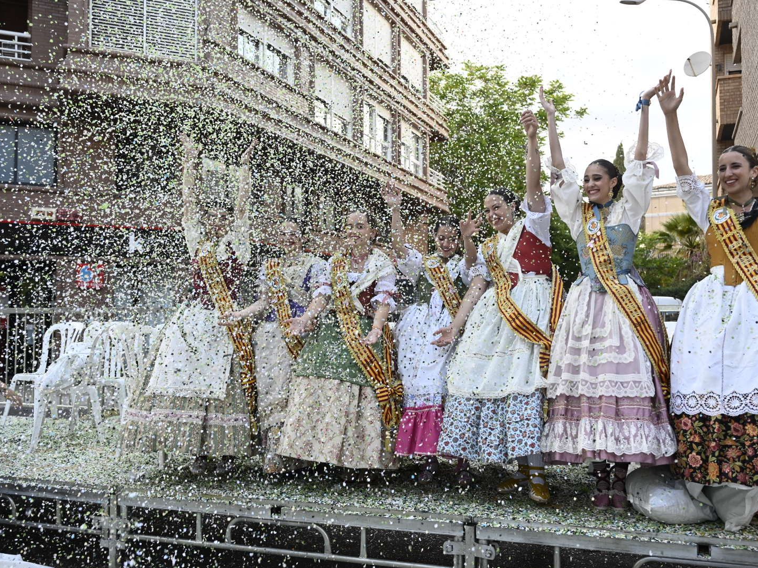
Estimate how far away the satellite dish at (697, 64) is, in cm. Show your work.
Opposite edges: (683, 64), (711, 64)
True span ~ 21.6 cm
Span in pixels = 711 - 683 = 28 px
Focal length ~ 690 px
Depth = focal length * true span / span in pixels = 690 * 21.6 / 28 = 532.3 cm
